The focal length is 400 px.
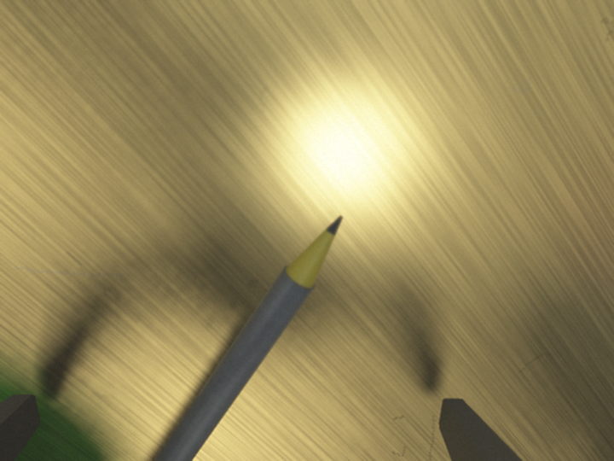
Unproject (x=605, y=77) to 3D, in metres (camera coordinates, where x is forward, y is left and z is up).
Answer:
(0.081, -0.061, 0.031)

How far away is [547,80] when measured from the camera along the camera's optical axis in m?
0.081

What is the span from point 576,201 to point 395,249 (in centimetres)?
4.2

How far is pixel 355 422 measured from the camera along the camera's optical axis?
10.7 centimetres

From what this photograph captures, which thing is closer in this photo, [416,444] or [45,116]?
[45,116]

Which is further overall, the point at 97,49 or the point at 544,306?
the point at 544,306

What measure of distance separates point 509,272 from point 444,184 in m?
0.028

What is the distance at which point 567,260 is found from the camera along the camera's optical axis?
94 mm

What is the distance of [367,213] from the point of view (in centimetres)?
8.8

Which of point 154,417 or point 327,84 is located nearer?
point 327,84

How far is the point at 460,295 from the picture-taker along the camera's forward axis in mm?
96

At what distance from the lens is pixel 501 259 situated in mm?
93

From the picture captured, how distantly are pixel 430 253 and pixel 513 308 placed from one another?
2.7 cm

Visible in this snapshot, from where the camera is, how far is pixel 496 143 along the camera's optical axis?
0.277ft

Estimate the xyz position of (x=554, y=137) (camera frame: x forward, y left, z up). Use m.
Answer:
(0.084, -0.053, 0.020)

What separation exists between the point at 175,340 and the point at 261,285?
2.6cm

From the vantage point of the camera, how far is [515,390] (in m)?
0.105
